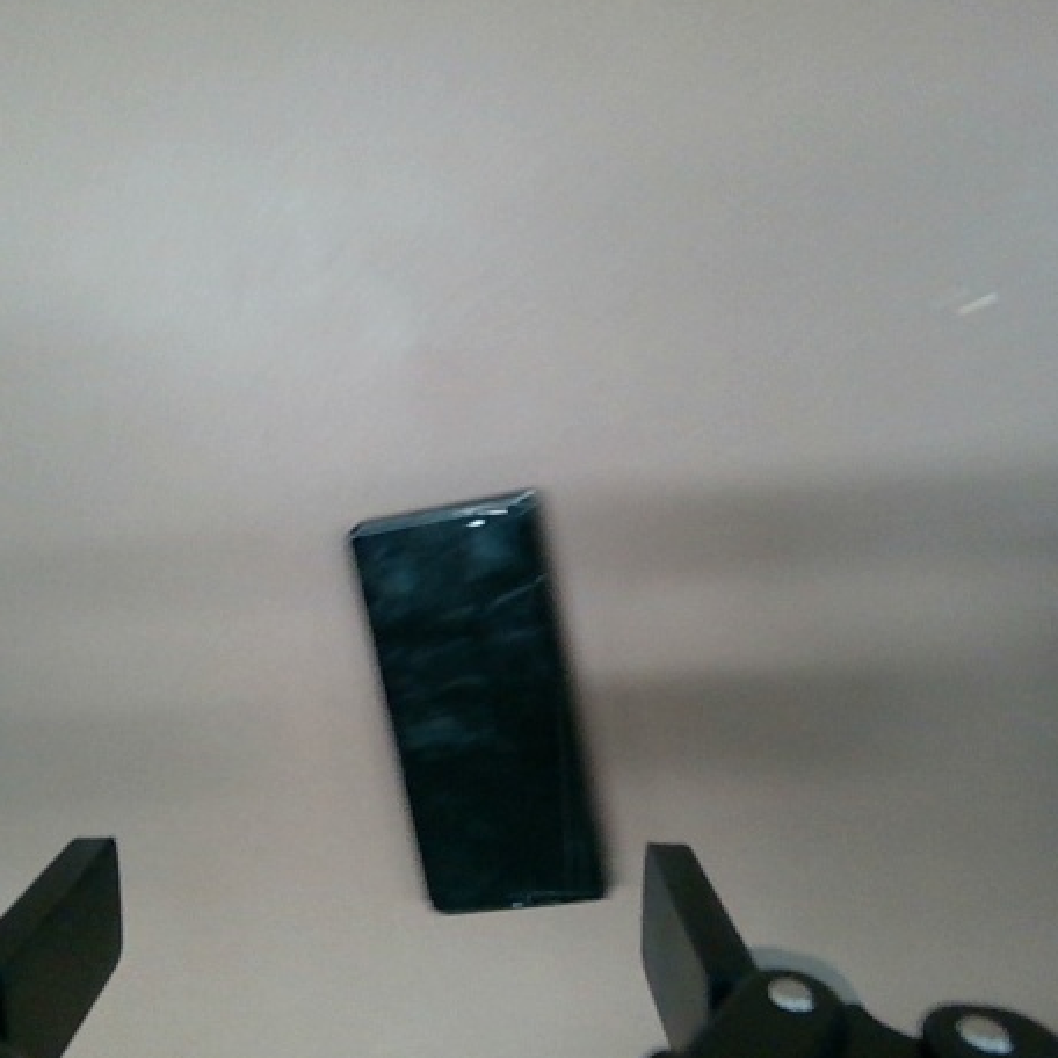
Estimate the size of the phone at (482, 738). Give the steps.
Actual span ≈ 16.0 cm
Opposite edges: (442, 509), (513, 907)
Span in the image = √((513 − 442)² + (907 − 509)²) = 404 px
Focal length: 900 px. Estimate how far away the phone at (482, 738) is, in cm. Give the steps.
Depth = focal length × actual span ÷ span in the image = 900 × 16.0 ÷ 404 = 35.6 cm
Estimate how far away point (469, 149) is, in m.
0.313
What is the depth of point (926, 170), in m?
0.292
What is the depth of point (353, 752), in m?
0.357
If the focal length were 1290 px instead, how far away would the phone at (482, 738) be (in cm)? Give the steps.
Depth = focal length × actual span ÷ span in the image = 1290 × 16.0 ÷ 404 = 51.1 cm
